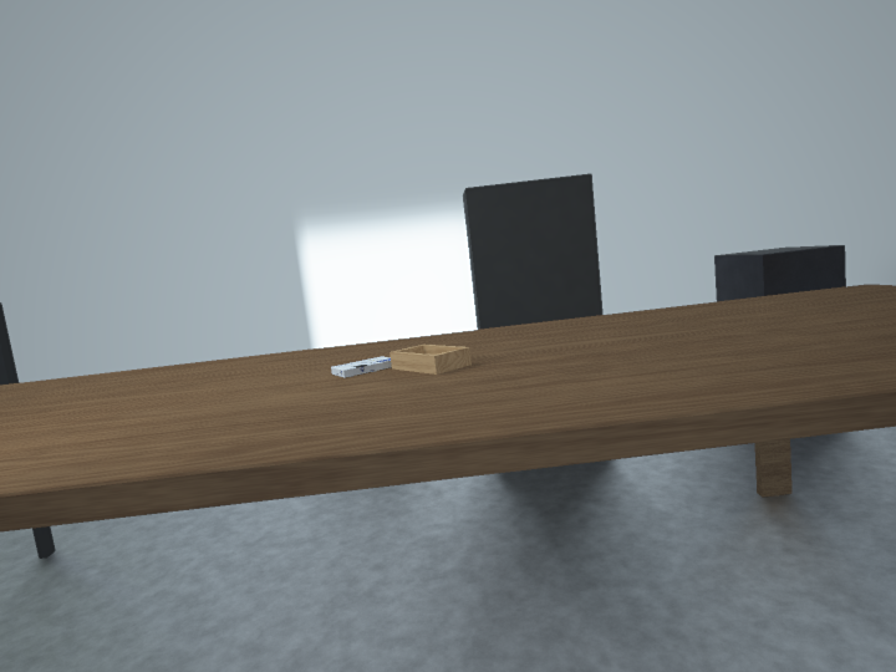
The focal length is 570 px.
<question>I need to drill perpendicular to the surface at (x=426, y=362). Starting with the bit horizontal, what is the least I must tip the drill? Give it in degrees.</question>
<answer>1</answer>
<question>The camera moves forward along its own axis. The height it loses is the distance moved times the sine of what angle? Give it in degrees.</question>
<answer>7</answer>
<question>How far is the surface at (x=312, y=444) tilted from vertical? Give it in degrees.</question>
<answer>90</answer>
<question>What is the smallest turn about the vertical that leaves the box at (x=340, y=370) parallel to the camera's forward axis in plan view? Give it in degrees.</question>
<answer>58</answer>
